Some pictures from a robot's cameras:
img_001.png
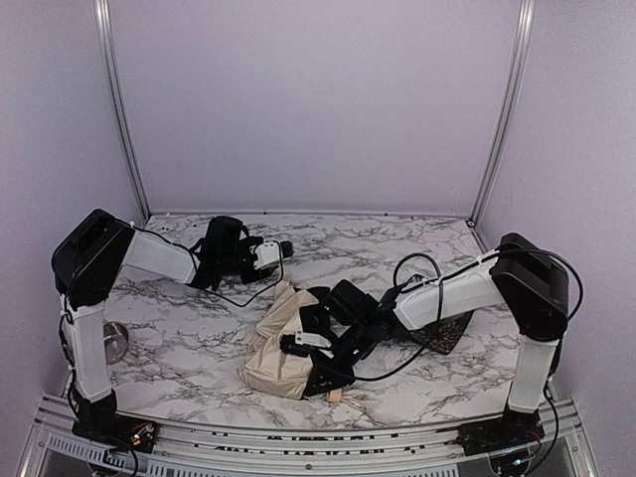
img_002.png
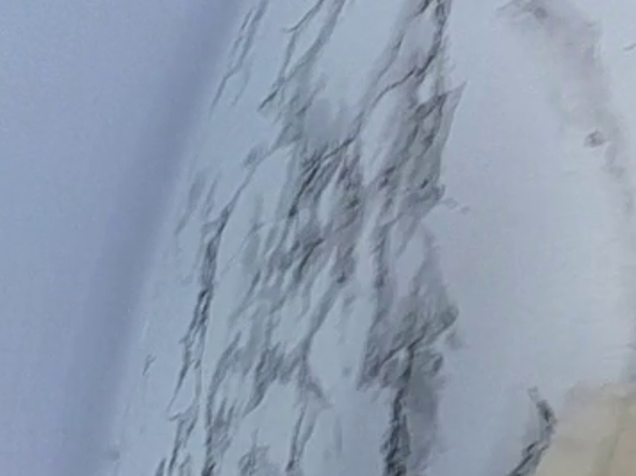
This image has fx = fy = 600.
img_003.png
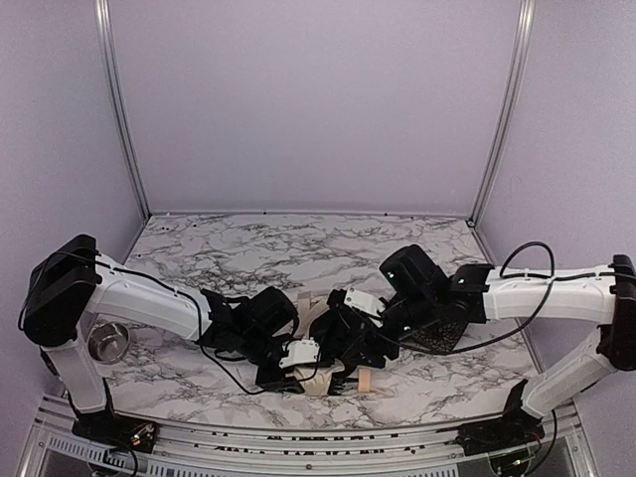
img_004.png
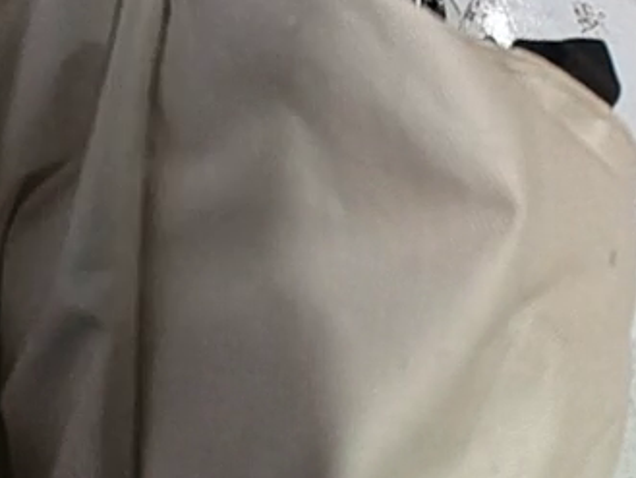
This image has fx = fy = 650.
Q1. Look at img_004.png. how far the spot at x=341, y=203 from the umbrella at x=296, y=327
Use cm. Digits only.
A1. 0.8

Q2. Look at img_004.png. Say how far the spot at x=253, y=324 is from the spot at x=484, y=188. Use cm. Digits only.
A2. 1.7

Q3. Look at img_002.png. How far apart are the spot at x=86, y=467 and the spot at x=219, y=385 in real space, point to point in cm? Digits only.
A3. 16.8

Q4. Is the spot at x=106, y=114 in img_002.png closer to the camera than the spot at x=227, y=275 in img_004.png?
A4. No

